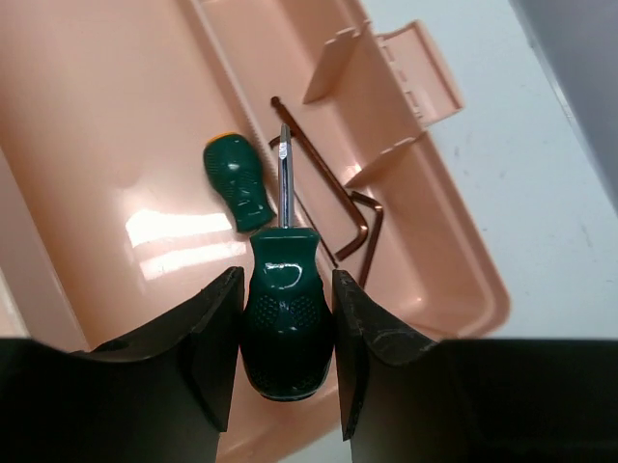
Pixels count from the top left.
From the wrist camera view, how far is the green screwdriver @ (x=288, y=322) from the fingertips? 2.7 centimetres.
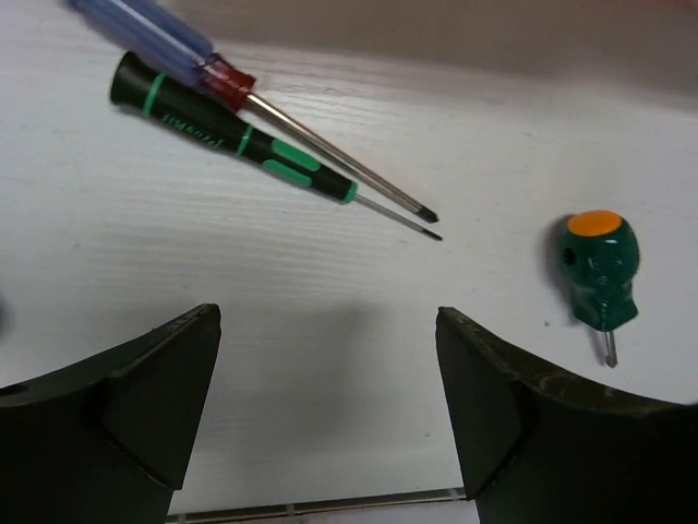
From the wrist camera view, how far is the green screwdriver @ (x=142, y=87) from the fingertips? 10.2 centimetres.
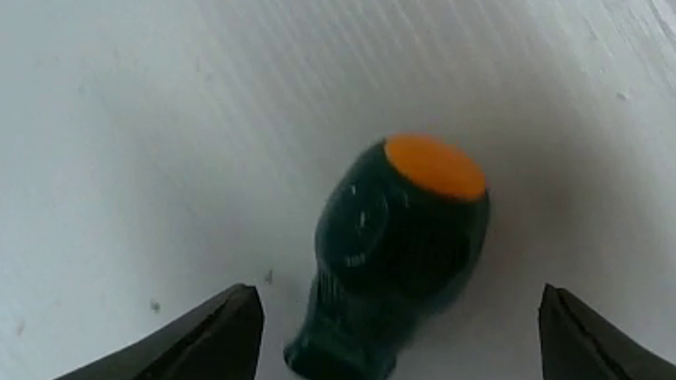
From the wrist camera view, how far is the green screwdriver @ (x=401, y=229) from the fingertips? 2.1 centimetres.
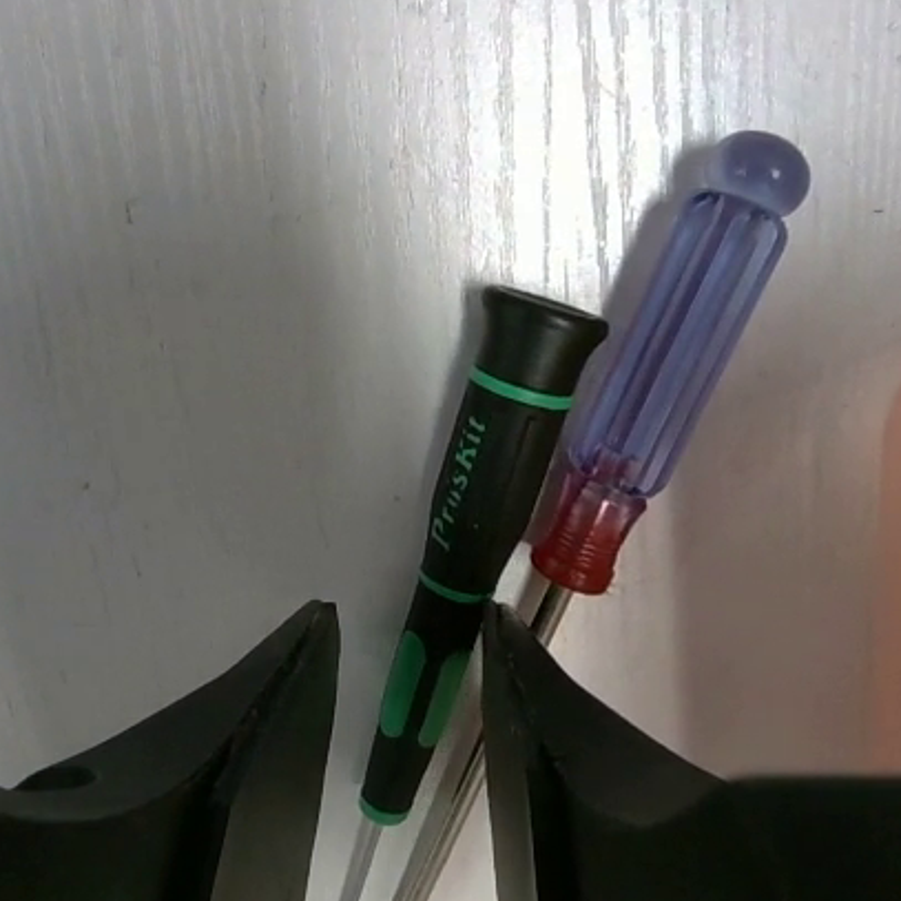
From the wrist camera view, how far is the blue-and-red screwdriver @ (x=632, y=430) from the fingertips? 5.0 centimetres.
